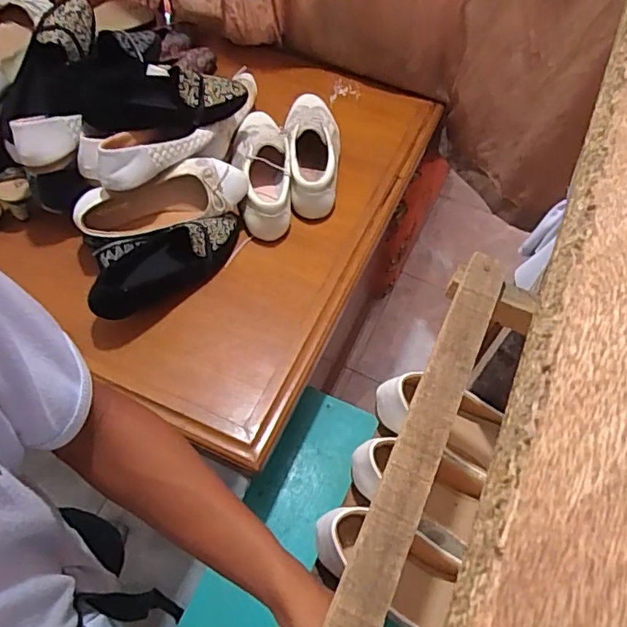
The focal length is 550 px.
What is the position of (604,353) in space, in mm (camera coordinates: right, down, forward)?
(61, 8, 115)

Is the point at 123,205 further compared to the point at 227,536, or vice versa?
the point at 123,205

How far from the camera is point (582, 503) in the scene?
98mm

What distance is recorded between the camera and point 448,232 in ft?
6.21

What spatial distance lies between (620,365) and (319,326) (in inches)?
25.72

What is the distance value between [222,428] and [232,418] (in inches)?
0.66

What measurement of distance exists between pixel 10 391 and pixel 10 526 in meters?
0.08

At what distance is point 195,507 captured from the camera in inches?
16.60

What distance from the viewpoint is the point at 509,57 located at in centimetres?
88.7

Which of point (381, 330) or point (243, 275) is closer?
point (243, 275)

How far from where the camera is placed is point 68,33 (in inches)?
31.35

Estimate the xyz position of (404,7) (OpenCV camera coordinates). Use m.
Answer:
(0.153, -0.516, 0.929)

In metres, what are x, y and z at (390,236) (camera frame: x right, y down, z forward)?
(0.201, -0.201, 1.435)

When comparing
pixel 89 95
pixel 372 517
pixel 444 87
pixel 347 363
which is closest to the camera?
pixel 372 517

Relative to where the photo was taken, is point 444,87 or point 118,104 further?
point 444,87

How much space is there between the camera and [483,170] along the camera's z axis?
41.22 inches

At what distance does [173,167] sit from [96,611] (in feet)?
1.79

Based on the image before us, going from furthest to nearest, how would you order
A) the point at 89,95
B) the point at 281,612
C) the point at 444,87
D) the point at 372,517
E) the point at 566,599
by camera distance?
the point at 444,87 > the point at 89,95 > the point at 281,612 > the point at 372,517 > the point at 566,599

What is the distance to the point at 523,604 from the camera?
9.0 cm

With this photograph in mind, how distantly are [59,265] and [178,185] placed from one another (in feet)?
0.73

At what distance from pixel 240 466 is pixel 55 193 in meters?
0.48

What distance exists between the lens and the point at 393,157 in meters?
0.96

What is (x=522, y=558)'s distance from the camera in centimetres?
9.3
